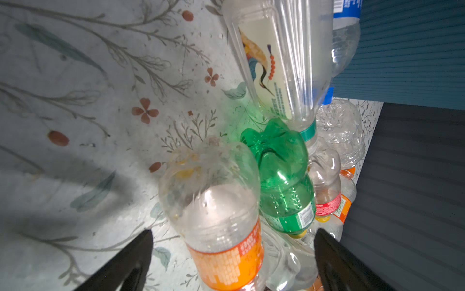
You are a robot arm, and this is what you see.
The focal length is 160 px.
Which would survive longer if the image were gradually cropped from the right: the green bottle at column 276, row 146 or the blue label at column 349, row 10? The green bottle.
If the image were wrongly displayed as its mirror image, which way would one look from the green bottle at column 276, row 146 to find the blue label at column 349, row 10, right or left? Left.
If paint floods the photo upward from the bottom, does the blue label at column 349, row 10 stay clear of it longer than the green bottle at column 276, row 146? Yes.
